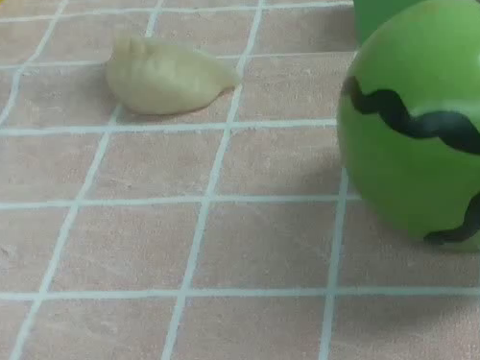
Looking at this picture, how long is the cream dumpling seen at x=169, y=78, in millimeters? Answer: I'd put the cream dumpling seen at x=169, y=78 at 49 mm.
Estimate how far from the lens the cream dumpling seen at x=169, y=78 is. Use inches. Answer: The camera is 13.5 in from the cream dumpling seen at x=169, y=78.
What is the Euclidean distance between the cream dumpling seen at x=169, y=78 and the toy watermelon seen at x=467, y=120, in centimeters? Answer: About 15.3 cm apart.
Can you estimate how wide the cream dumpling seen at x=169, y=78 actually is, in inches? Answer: About 1.2 in.
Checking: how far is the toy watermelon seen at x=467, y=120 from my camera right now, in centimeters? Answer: Maybe 23.0 cm.
